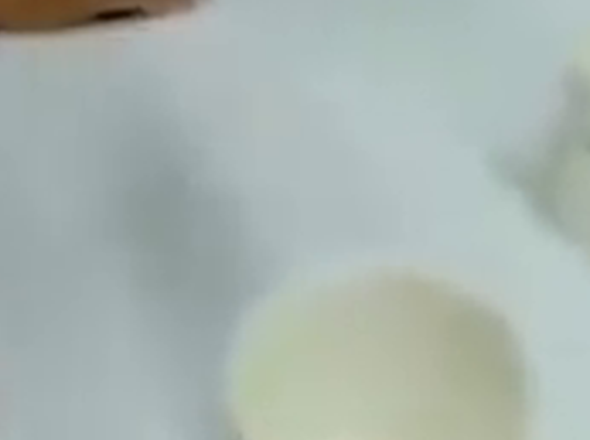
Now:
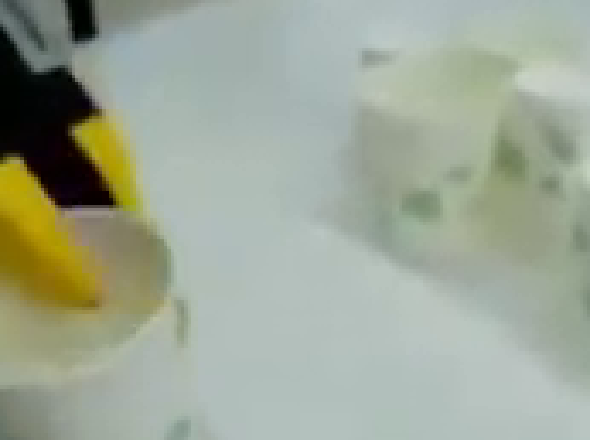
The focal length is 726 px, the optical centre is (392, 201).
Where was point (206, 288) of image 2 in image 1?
[463, 279]
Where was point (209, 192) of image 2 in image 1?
[471, 158]
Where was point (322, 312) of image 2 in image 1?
out of view
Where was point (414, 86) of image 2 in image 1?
out of view
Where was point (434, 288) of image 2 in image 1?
out of view
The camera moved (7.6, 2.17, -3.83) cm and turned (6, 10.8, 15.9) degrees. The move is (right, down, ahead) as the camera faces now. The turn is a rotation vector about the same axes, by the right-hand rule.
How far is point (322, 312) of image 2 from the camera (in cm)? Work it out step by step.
Same point in image 1: out of view, so can't triangulate
Estimated depth ≈ 32.5 cm
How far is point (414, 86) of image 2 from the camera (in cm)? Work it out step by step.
Same point in image 1: out of view, so can't triangulate
Estimated depth ≈ 33.6 cm
